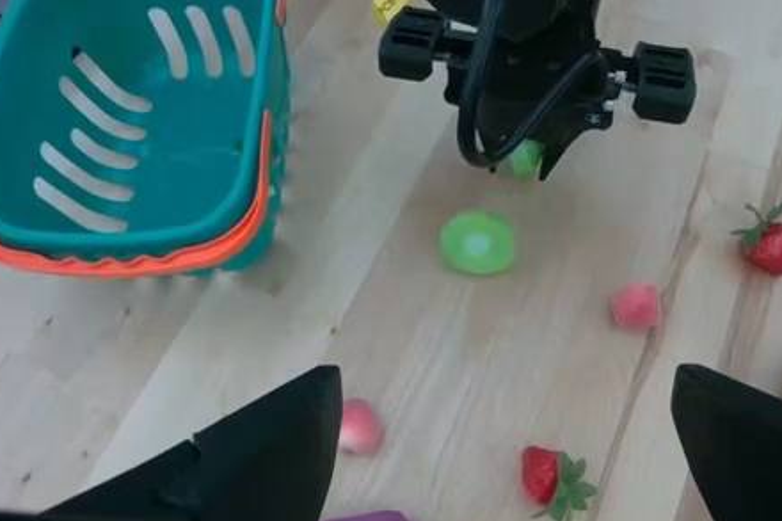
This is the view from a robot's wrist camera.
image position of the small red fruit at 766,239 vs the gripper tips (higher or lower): higher
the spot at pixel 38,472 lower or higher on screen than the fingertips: lower
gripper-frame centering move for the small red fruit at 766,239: 188 millimeters right, then 38 millimeters down
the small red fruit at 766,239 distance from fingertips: 330 millimeters
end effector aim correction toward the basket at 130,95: 259 millimeters left, then 50 millimeters up
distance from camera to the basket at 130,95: 428 millimeters
